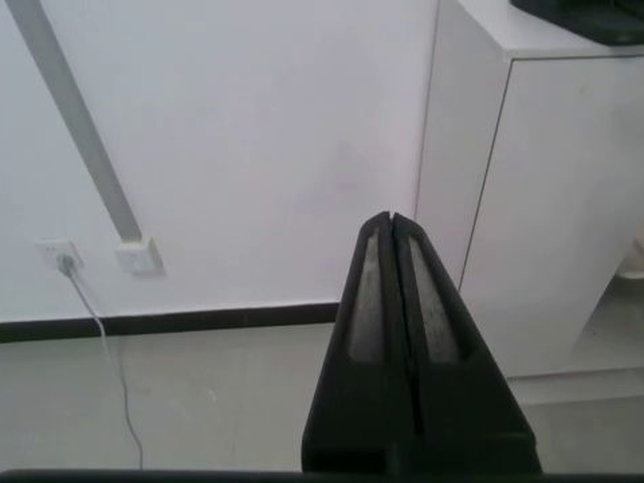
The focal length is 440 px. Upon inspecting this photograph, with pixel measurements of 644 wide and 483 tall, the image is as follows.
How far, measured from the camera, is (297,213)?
75.2 centimetres

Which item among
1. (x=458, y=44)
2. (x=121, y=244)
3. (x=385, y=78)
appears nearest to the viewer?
(x=458, y=44)

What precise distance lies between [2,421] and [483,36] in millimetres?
991

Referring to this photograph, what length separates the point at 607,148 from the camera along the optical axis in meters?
0.418

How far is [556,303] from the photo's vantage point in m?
0.590

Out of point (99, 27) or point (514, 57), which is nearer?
point (514, 57)

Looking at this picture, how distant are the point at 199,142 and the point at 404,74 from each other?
31.4 cm

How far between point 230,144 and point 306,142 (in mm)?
114

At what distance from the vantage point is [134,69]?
595mm

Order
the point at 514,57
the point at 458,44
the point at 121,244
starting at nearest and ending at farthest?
the point at 514,57 < the point at 458,44 < the point at 121,244

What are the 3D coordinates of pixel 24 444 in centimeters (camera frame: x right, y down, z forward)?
(-52.0, 35.8, 79.8)

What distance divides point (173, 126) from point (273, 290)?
0.363 meters

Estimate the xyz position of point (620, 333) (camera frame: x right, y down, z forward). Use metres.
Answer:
(0.550, 0.169, 0.759)

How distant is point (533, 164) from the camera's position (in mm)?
423

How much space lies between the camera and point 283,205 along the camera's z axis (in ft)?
2.429

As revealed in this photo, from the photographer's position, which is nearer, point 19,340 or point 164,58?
point 164,58

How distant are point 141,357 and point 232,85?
576 mm

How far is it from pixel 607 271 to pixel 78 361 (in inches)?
37.13

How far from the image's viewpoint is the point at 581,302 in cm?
59.3

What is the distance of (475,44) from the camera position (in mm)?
425

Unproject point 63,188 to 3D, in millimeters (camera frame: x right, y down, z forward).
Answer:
(-398, -82, 704)

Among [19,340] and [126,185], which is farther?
[19,340]

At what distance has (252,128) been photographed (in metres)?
0.652
